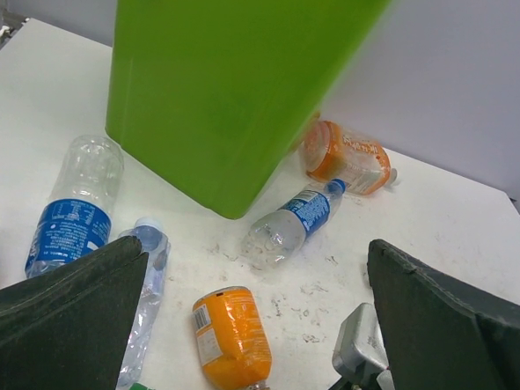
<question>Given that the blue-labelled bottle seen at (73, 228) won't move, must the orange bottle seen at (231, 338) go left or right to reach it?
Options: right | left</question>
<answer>left</answer>
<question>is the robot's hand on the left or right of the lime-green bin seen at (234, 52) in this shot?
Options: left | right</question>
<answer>right</answer>
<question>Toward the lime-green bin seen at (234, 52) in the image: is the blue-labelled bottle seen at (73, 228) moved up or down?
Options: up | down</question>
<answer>up</answer>
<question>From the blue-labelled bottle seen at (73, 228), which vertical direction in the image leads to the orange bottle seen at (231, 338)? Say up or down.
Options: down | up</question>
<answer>down</answer>
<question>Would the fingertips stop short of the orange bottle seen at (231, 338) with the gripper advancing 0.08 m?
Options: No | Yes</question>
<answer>No</answer>
